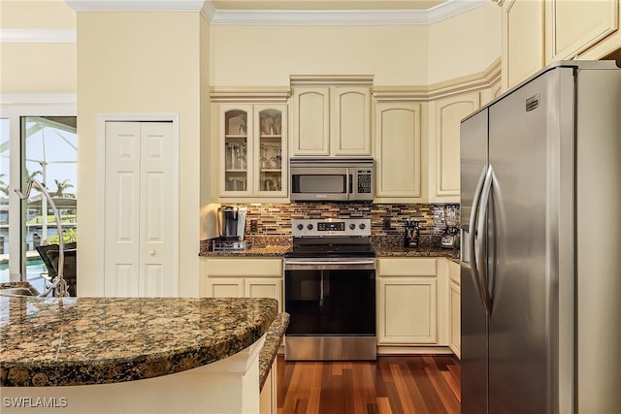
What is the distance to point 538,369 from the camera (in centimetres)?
132

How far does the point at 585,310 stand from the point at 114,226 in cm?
326

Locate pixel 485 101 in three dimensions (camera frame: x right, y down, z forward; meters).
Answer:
(1.37, -0.83, 3.31)

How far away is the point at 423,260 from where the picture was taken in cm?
342

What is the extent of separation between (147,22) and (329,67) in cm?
154

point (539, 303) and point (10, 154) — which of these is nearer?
point (539, 303)

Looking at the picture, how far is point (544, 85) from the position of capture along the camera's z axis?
1271 mm

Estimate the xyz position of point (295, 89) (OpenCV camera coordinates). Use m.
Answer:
(-0.13, -1.04, 3.73)

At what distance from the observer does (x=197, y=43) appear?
3436 millimetres

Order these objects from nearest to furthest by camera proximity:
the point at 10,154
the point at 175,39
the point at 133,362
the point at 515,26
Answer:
1. the point at 133,362
2. the point at 515,26
3. the point at 175,39
4. the point at 10,154

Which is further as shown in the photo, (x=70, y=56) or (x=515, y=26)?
(x=70, y=56)

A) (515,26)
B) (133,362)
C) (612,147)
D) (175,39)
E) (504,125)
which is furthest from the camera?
(175,39)

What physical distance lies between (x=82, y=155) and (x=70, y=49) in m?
1.29

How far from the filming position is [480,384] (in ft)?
6.00

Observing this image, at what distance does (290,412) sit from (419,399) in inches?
33.1

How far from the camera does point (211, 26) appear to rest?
3697 millimetres

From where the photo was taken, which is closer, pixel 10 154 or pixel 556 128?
pixel 556 128

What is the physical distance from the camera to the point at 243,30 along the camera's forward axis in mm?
3711

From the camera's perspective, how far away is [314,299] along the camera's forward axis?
3.35m

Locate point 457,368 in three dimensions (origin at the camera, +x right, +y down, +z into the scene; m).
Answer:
(1.12, 1.23, 3.22)

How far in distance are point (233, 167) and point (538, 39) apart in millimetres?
2583

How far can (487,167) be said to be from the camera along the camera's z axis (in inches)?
66.0

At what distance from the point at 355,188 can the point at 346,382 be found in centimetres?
156
